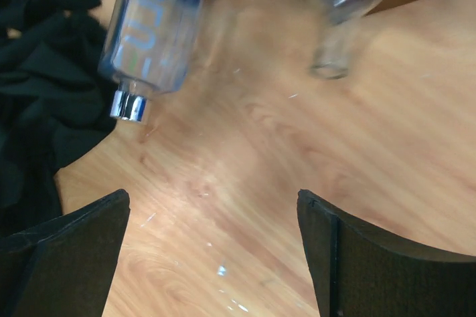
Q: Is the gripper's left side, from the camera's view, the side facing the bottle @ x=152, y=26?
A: yes
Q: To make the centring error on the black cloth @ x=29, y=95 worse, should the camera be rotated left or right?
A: right
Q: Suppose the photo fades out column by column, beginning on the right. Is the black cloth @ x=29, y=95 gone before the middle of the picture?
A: no
